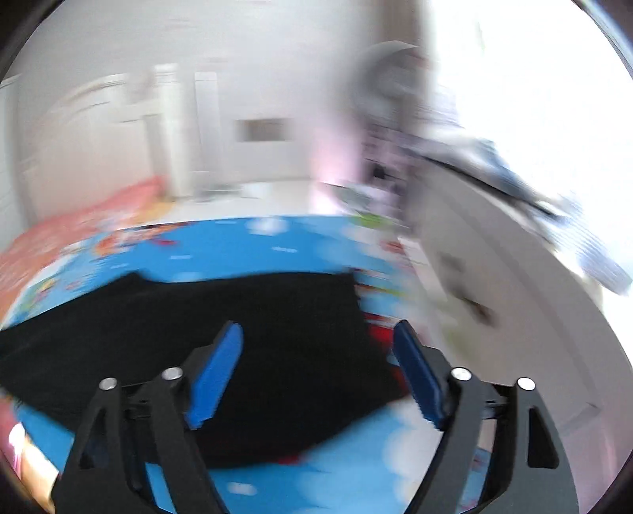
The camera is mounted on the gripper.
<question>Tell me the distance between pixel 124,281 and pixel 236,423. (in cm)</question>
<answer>32.0 cm</answer>
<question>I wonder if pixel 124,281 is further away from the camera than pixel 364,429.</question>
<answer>Yes</answer>
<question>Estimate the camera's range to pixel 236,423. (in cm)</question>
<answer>18.5 cm</answer>
